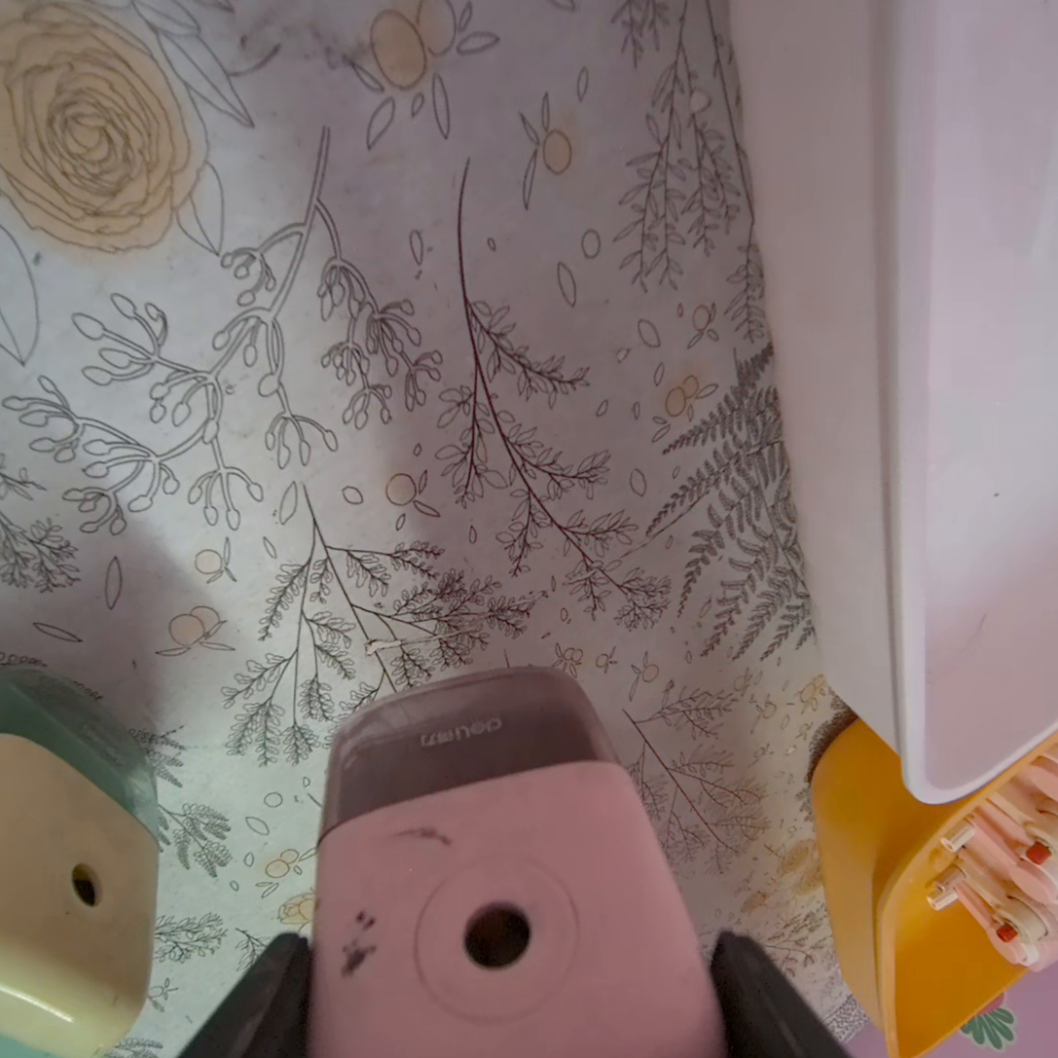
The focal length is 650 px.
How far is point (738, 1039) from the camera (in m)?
0.085
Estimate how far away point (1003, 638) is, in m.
0.310
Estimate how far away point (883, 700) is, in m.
0.253
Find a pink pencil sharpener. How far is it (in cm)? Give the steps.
Position in the image: (501, 892)
Opposite edges: (315, 908), (686, 908)
Span in pixels = 686 − 315 = 371 px
Actual span ≈ 5.4 cm
Depth = focal length × actual span ÷ span in pixels = 650 × 5.4 ÷ 371 = 9.5 cm
